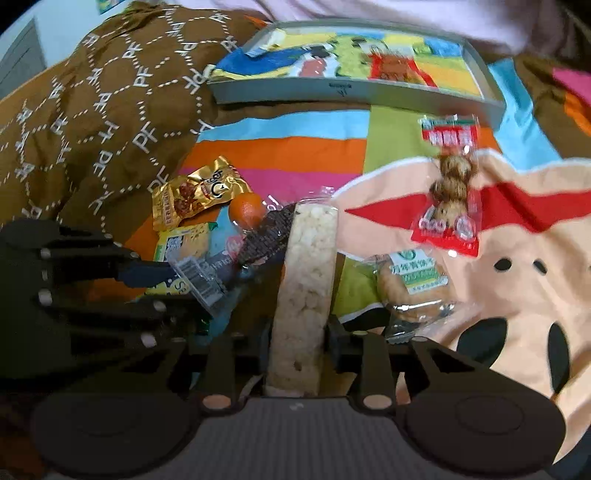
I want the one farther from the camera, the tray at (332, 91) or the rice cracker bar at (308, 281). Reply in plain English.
The tray is further away.
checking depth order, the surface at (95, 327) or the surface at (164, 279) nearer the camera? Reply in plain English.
The surface at (95, 327).
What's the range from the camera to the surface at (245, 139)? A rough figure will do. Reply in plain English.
Maybe 27 cm.
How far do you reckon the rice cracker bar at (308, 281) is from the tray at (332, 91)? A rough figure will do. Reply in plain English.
Around 22 cm.
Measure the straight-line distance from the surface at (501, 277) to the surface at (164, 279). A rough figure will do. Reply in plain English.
About 23 cm.
